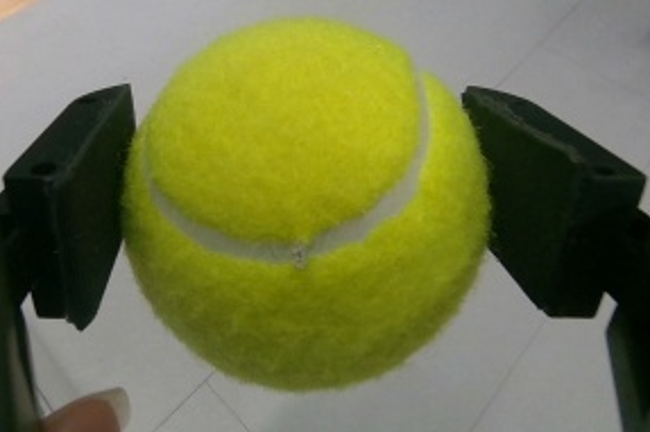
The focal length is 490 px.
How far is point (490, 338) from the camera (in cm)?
22.2
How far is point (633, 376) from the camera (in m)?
0.069
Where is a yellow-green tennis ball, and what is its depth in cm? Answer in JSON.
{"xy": [306, 197], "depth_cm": 7.6}
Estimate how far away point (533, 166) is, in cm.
8.7
